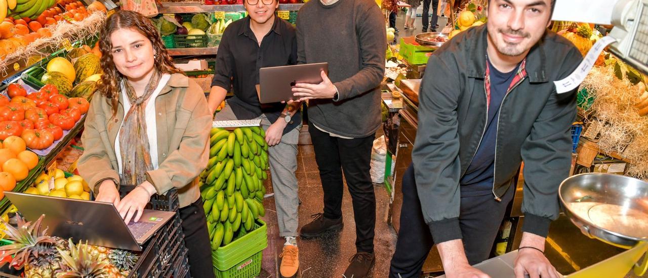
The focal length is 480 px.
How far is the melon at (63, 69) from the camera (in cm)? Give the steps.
Endpoints: (47, 64), (75, 77)
Physical span ≈ 23.1 cm
Apparent span = √((75 - 47)² + (77 - 64)²) = 31 px
Distance from the camera = focal length · physical span / apparent span = 480 · 23.1 / 31 = 357.7 cm
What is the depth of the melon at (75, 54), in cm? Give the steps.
Endpoints: (66, 58), (84, 48)
Physical span ≈ 16.2 cm
Apparent span = √((84 - 66)² + (58 - 48)²) = 21 px
Distance from the camera = focal length · physical span / apparent span = 480 · 16.2 / 21 = 370.3 cm
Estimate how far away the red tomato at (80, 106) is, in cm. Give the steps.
Endpoints: (68, 106), (89, 106)
Physical span ≈ 14.2 cm
Apparent span = 89 - 68 = 21 px
Distance from the camera = focal length · physical span / apparent span = 480 · 14.2 / 21 = 324.6 cm
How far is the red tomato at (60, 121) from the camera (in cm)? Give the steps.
Endpoints: (49, 116), (74, 125)
Physical span ≈ 16.5 cm
Apparent span = √((74 - 49)² + (125 - 116)²) = 27 px
Distance from the camera = focal length · physical span / apparent span = 480 · 16.5 / 27 = 293.3 cm
